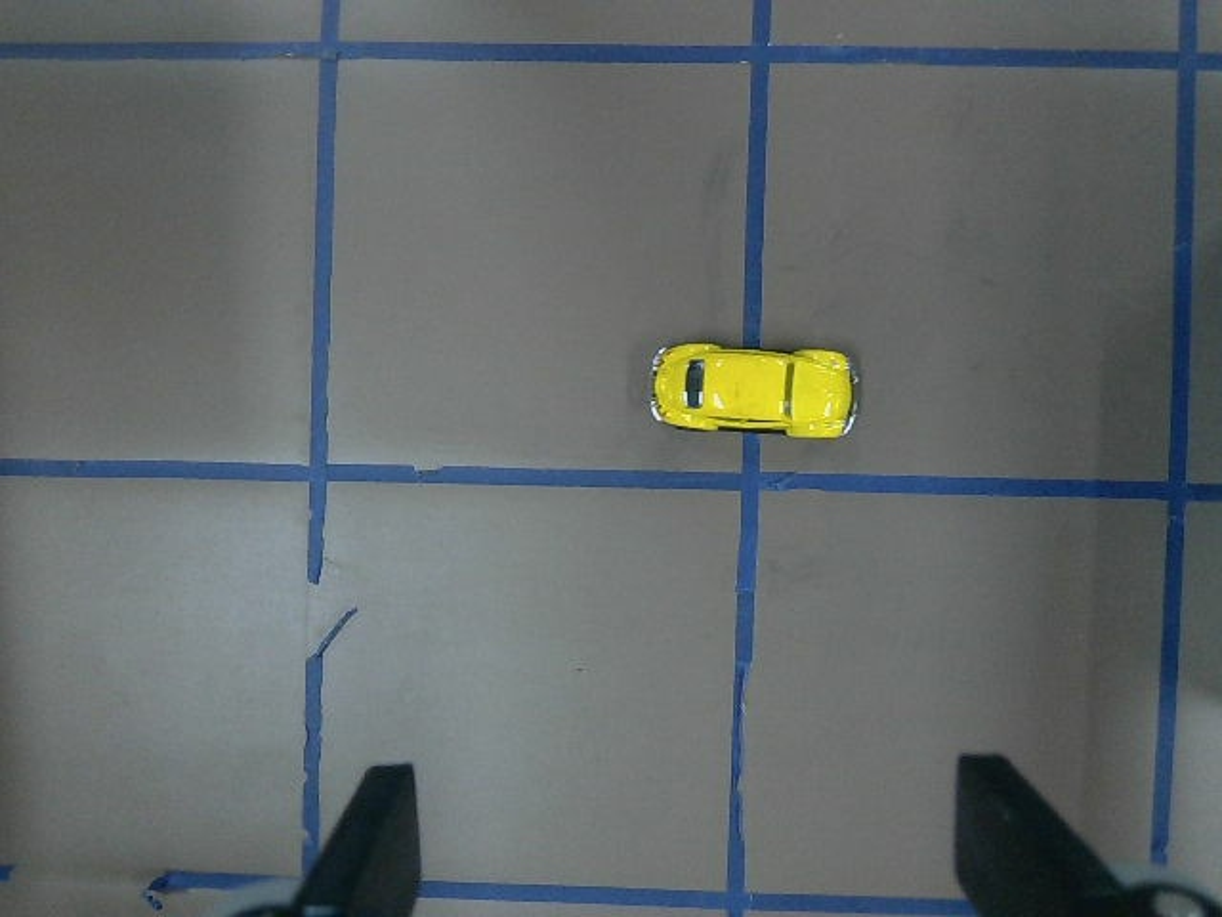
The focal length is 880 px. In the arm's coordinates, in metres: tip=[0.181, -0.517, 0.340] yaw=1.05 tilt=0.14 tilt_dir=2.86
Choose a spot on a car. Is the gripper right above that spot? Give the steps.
Car: pixel (711, 386)
Going straight down, the gripper lands at: (659, 583)
Error right in the image ≈ 0.030 m
Error up in the image ≈ 0.108 m
Image right, in the arm's axes = (cos(yaw), sin(yaw)) = (cos(1.05), sin(1.05)) = (0.498, 0.867)
Image up, in the arm's axes = (-sin(yaw), cos(yaw)) = (-0.867, 0.498)
Move = error right × image right + error up × image up = 0.030 × (0.498, 0.867) + 0.108 × (-0.867, 0.498) = (-0.079, 0.080) m
Target = tip + move = (0.181, -0.517) + (-0.079, 0.080) = (0.102, -0.437) m
Distance to move = √((-0.079)² + 0.080²) = 0.112 m
Lined up (within 0.02 m)? 0.112 ≥ 0.02, so no
